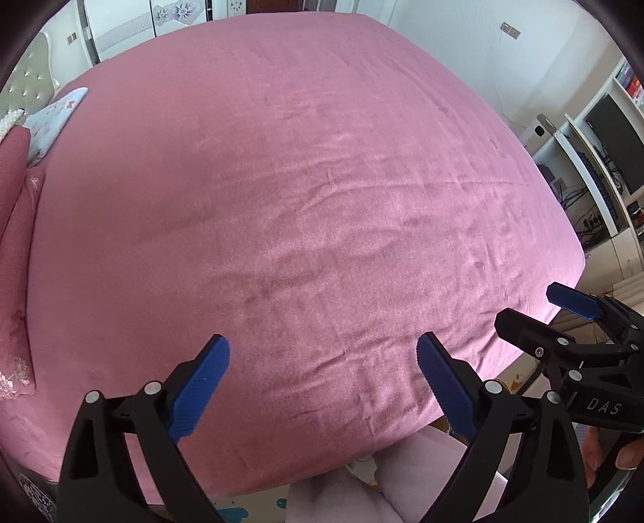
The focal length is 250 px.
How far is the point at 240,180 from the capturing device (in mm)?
383

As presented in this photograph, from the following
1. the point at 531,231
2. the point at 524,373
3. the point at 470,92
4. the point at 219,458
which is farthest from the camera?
the point at 524,373

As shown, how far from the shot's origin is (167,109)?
0.430 meters

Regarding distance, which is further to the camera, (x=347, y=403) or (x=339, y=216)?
(x=339, y=216)

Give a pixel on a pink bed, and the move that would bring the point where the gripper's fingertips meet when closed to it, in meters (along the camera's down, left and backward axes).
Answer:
(301, 180), offset (-0.184, 0.036, -0.264)

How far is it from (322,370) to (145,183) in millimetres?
449

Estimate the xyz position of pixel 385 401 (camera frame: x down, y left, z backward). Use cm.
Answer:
(17.3, -8.2, -28.7)

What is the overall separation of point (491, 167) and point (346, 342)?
22.34 inches

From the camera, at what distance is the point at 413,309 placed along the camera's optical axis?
338 mm

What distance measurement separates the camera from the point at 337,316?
326 mm

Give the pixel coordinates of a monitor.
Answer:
[616,141]

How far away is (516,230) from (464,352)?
327 mm

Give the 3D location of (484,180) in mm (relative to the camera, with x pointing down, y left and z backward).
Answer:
(-211, -381, -467)

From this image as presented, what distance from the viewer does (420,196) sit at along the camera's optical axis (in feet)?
1.364

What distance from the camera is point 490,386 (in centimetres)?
6.3

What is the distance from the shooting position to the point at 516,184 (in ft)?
1.600

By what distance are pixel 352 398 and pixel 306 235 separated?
237mm

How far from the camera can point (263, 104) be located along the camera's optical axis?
1.495 ft

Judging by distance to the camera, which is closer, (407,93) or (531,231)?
(531,231)
